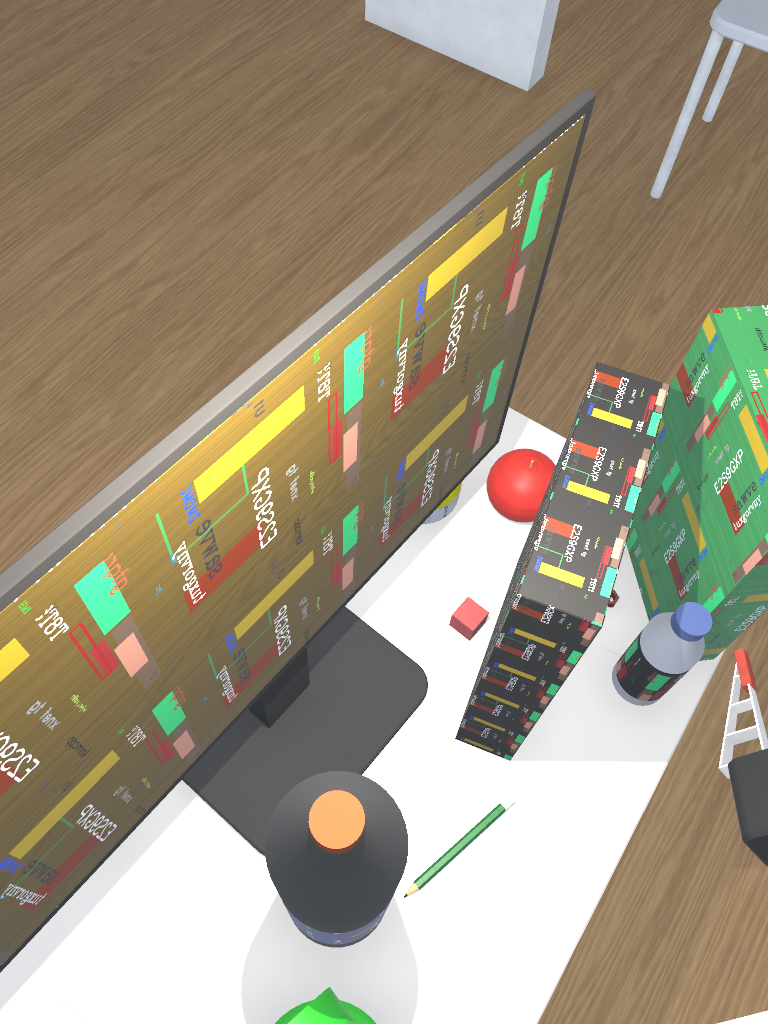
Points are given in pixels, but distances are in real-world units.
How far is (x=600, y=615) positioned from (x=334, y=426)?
19.6cm

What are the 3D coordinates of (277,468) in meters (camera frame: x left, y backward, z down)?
(0.055, -0.445, -0.023)

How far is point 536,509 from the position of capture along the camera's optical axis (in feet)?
2.845

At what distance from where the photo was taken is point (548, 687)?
614 millimetres

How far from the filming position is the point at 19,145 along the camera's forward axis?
2203mm

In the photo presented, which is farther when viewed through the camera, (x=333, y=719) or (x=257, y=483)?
(x=333, y=719)

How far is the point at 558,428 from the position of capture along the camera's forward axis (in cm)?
182.6

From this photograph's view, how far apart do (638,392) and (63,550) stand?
41.6 centimetres

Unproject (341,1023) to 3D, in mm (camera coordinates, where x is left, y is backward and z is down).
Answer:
(28, -568, 340)

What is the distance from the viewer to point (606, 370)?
609 mm

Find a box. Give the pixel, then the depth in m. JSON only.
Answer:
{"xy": [566, 560], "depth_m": 0.531}

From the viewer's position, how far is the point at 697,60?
8.298ft

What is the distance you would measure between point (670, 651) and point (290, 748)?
344 millimetres

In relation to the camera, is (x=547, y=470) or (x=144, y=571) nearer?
(x=144, y=571)

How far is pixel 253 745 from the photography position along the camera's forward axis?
77.3 cm

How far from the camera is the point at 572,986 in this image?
4.260ft

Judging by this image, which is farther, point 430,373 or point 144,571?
point 430,373

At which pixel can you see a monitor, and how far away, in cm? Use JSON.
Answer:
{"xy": [265, 550], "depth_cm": 49.8}

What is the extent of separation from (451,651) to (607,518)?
0.328 meters
